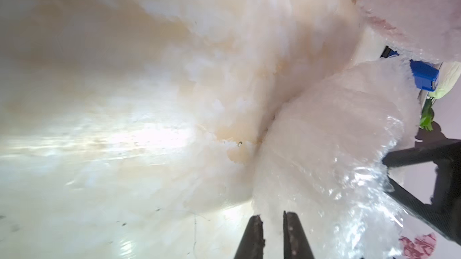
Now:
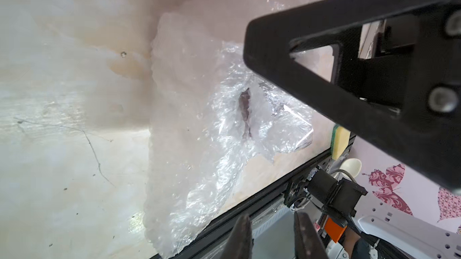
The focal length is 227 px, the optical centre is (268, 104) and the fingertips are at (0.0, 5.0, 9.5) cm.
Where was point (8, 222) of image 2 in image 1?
out of view
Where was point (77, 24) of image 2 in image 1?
[219, 123]
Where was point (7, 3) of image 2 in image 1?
[184, 114]
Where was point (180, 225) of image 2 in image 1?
out of view
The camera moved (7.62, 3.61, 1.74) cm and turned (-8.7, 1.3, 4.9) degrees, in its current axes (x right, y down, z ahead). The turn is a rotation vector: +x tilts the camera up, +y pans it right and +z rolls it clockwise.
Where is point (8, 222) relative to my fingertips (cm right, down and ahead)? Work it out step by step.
Same point in image 1: out of view, so can't triangulate
Estimated depth ≈ 14.7 cm
Right of the camera ≈ -17.0 cm
Down from the camera ≈ 7.2 cm
Offset = (right, down, depth) - fingertips = (-17.0, 7.2, 14.7) - (0.0, 5.0, 9.5) = (-17.0, 2.2, 5.2) cm
Would closing now pinch that exact spot? no
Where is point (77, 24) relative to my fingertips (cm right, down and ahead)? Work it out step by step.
Same point in image 1: (219, 123)
Lens distortion: small
With the camera's turn undone = (219, 123) rotated by (8.7, -1.3, -4.9) degrees = (214, 93)
Shift in x = 214 - 77 = 137 px
Pixels from centre = 214 - 268 = -54 px
Depth = (focal length * move right - pixels from centre * move ahead) / shift = (227 * 7.62 - (-54) * 1.74) / 137 = (1729.74 - (-93.96)) / 137 = 1823.7 / 137 = 13.3 cm
Right of the camera ≈ -11.3 cm
Down from the camera ≈ -4.4 cm
Offset = (right, down, depth) - fingertips = (-11.3, -4.4, 13.3) - (0.0, 5.0, 9.5) = (-11.3, -9.4, 3.8) cm
Would closing now pinch that exact spot? no
